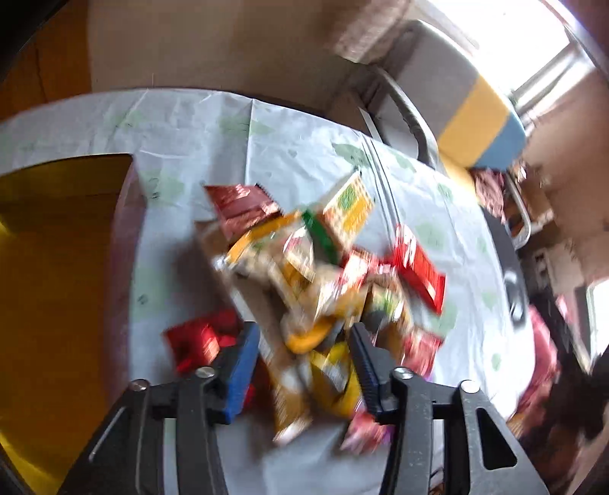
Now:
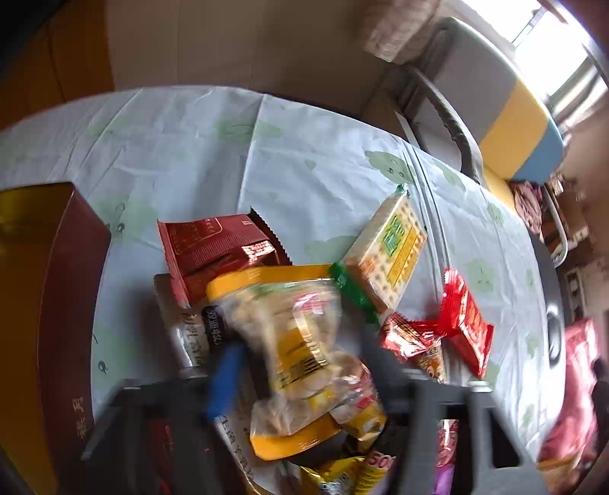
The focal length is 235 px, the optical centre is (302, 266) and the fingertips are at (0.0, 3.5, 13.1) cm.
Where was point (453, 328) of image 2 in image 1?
[404, 266]
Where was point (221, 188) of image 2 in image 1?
[231, 169]
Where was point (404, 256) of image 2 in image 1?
[356, 213]
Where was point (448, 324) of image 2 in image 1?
[400, 264]
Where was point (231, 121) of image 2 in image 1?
[230, 120]
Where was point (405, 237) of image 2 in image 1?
[357, 200]
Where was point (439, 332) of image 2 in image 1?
[394, 268]
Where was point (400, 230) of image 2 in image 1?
[353, 195]
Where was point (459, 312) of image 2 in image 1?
[408, 256]
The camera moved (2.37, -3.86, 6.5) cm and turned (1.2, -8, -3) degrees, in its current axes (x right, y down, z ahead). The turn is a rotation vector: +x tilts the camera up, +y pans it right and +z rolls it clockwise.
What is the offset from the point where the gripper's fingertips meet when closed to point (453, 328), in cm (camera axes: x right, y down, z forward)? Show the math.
Match in image 1: (404, 266)
Lens distortion: too large to triangulate
Depth by eye ≈ 14.8 cm
Right of the camera ≈ 11.5 cm
Down from the camera ≈ 4.7 cm
From the fingertips = (right, down, depth) - fingertips = (11.5, 4.7, 14.8) - (0.0, 3.5, 13.1) = (11.5, 1.2, 1.7) cm
Is that point where the fingertips would close? no
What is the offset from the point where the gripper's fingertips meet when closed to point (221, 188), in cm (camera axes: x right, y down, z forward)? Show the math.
Match in image 1: (231, 169)
Lens distortion: small
Without the rotation = (231, 169) rotated by (-1.2, 8, 3) degrees = (271, 175)
Shift in x = 271 - 221 = 50 px
Pixels from centre = 271 - 302 = -31 px
Depth = (focal length · move right - pixels from centre · move ahead) / shift = (235 · 2.37 - (-31) · 6.5) / 50 = (556.95 - (-201.5)) / 50 = 758.45 / 50 = 15.2 cm
Right of the camera ≈ -5.7 cm
Down from the camera ≈ -5.5 cm
From the fingertips = (right, down, depth) - fingertips = (-5.7, -5.5, 15.2) - (0.0, 3.5, 13.1) = (-5.7, -9.0, 2.1) cm
Is that point where the fingertips would close? no
